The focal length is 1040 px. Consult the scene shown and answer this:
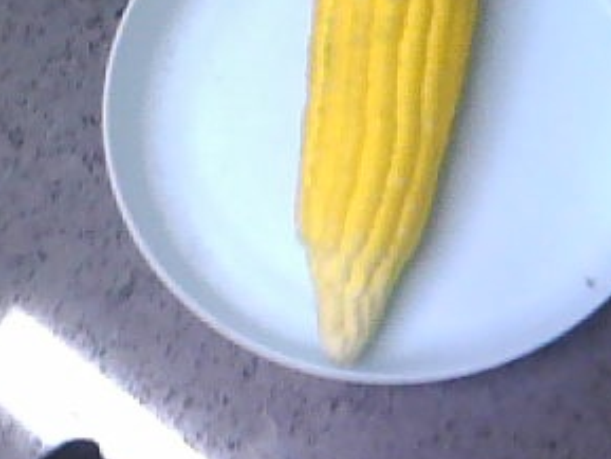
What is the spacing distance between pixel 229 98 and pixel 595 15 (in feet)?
0.407

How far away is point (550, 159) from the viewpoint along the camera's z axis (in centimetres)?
32.8

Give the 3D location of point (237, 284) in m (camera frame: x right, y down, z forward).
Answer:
(-0.021, 0.017, 0.330)

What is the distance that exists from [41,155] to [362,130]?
4.78 inches

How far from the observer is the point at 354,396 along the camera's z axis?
323mm

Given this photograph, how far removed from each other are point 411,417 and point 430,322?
0.098 feet

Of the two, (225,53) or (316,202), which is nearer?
(316,202)

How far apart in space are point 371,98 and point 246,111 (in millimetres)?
65

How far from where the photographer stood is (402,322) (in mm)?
319

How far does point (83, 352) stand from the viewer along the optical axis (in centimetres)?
33.9

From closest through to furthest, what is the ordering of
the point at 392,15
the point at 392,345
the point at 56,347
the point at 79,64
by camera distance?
the point at 392,15
the point at 392,345
the point at 56,347
the point at 79,64

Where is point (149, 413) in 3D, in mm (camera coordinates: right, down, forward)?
(-48, 57, 331)

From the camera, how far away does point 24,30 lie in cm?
37.1

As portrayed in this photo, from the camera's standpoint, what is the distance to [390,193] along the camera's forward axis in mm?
296

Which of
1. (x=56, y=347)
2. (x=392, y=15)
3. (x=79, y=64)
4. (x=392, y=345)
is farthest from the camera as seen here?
(x=79, y=64)

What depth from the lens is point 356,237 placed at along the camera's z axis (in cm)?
29.7

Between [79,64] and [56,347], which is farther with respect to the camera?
[79,64]

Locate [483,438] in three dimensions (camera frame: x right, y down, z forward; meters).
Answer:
(0.054, 0.064, 0.314)

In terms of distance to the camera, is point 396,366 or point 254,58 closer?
point 396,366

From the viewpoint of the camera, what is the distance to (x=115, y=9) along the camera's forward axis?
36.8 centimetres

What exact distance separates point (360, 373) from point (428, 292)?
0.037m

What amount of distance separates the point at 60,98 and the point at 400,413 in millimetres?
157

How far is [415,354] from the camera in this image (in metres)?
0.310
